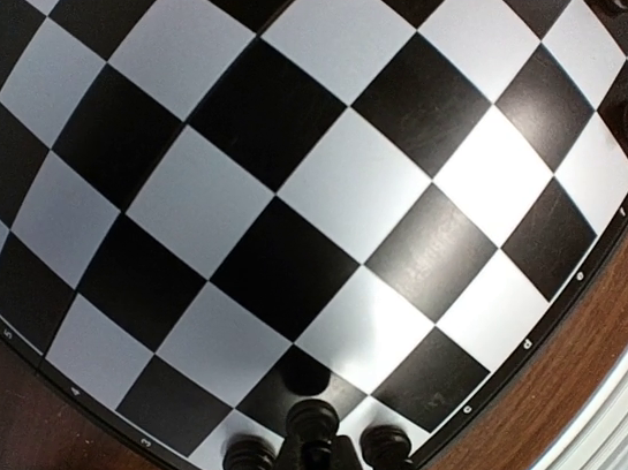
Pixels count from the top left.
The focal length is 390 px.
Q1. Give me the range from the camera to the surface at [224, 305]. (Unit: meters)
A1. Looks like 0.110 meters.

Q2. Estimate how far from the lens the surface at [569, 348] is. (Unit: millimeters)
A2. Approximately 140 millimeters.

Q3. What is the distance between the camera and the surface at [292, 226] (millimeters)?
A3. The surface at [292, 226] sits about 107 millimeters away.

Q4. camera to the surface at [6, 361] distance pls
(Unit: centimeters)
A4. Looks like 12.5 centimeters.

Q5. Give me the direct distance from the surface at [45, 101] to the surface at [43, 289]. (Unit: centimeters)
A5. The distance is about 6.0 centimeters.

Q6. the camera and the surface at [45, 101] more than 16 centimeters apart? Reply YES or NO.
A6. NO

